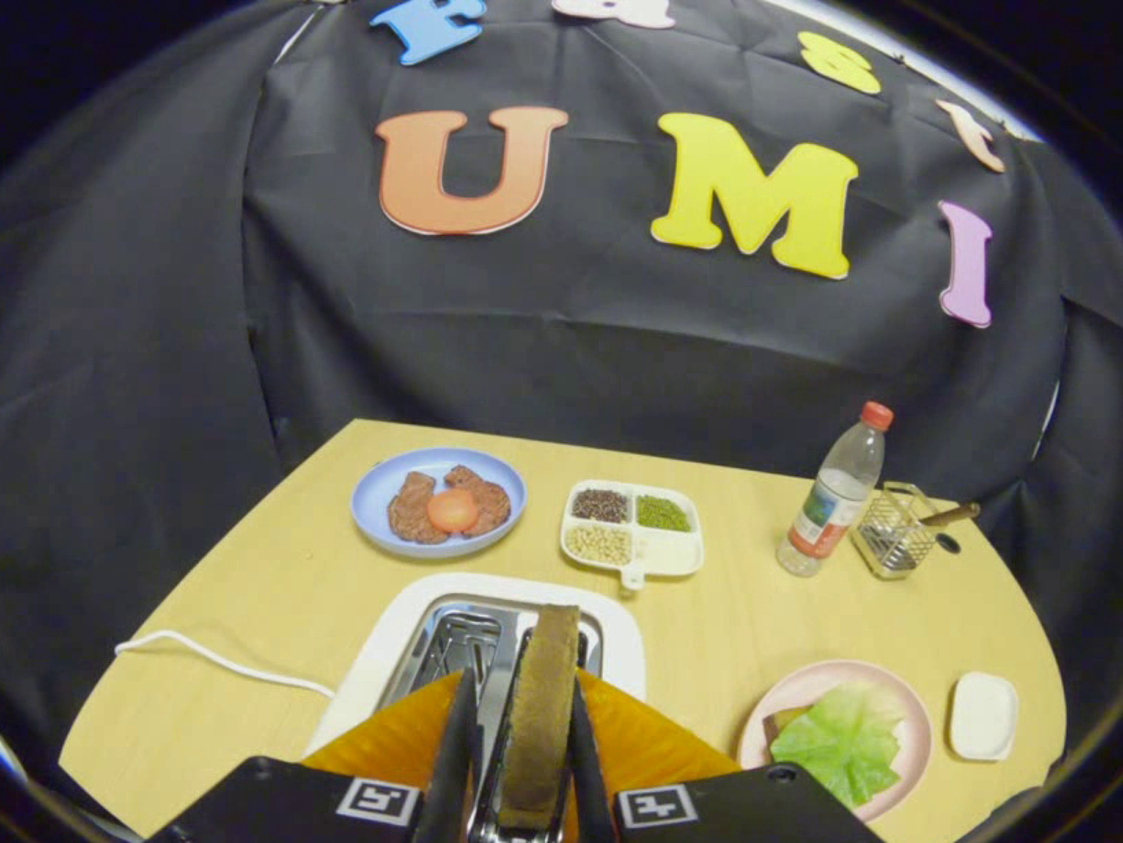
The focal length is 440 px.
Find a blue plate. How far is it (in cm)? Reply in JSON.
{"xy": [379, 489], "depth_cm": 52.8}
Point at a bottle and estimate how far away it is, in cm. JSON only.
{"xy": [832, 497], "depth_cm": 39.6}
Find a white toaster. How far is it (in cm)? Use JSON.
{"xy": [615, 624], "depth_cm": 19.4}
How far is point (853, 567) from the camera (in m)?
0.475
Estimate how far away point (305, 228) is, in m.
0.569
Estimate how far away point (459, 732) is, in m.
0.097
